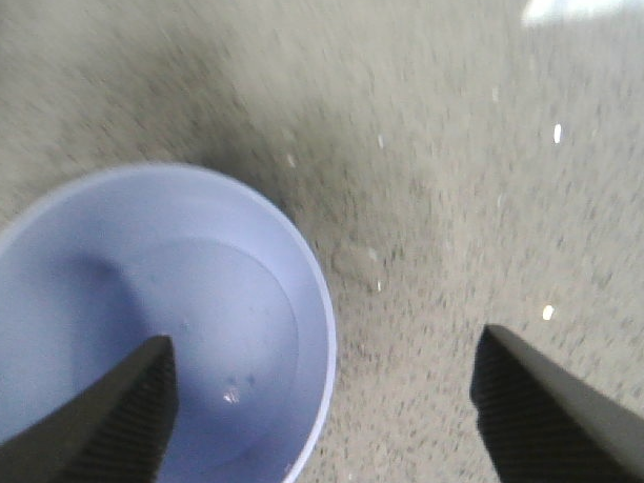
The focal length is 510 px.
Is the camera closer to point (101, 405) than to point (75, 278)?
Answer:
yes
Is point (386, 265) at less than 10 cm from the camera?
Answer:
no
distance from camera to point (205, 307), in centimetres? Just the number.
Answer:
26.1
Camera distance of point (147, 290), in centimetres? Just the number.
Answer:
26.5
